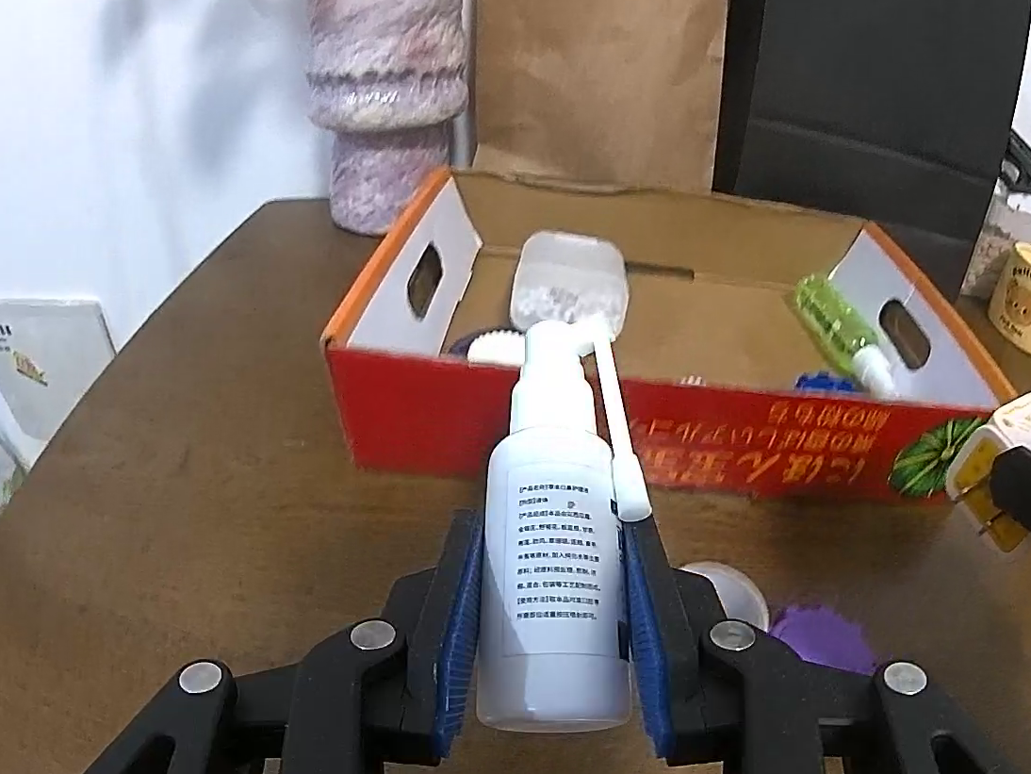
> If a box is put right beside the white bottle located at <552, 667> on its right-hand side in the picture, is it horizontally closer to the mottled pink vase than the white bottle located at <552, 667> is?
No.
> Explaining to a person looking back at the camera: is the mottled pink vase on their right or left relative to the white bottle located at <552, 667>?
Right.
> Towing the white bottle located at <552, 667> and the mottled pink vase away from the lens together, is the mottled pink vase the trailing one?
No.
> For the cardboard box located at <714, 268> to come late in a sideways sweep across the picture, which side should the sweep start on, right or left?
Left.
